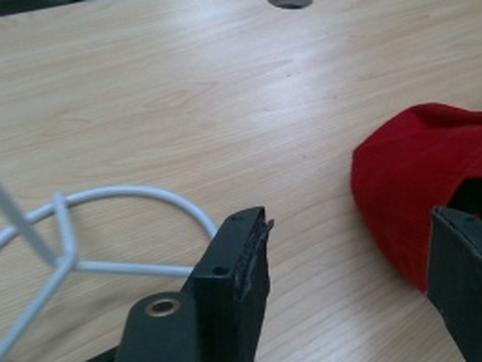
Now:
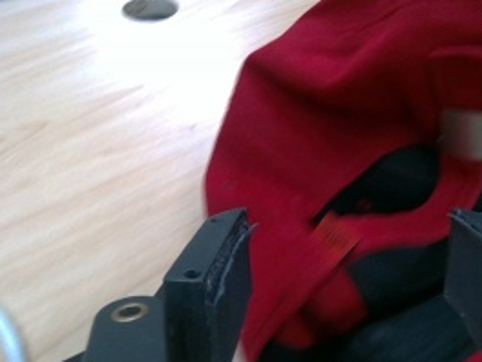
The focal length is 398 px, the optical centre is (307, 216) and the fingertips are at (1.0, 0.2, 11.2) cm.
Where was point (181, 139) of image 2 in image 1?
[328, 105]
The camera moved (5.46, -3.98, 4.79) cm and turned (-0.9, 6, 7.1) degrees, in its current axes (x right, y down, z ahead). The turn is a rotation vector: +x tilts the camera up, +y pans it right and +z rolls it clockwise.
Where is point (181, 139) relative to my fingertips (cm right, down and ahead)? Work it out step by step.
Same point in image 1: (328, 105)
Lens distortion: small
Without the rotation = (328, 105) rotated by (0.9, -6, -7.1) degrees = (272, 99)
Disparity in x = 272 - 181 = 91 px
Pixels from centre = 272 - 307 = -35 px
Depth = (focal length × move right - pixels from centre × move ahead) / disparity = (398 × 5.46 - (-35) × 4.79) / 91 = (2173.08 - (-167.65)) / 91 = 2340.73 / 91 = 25.7 cm
Right of the camera = (x - centre x) × depth / focal length = (181 - 307) × 25.7 / 398 = -8.1 cm
Down from the camera = (y - centre y) × depth / focal length = (139 - 216) × 25.7 / 398 = -5.0 cm
From the fingertips = (right, down, depth) - fingertips = (-8.1, -5.0, 25.7) - (1.0, 0.2, 11.2) = (-9.1, -5.2, 14.5) cm
Is that point where the fingertips would close? no
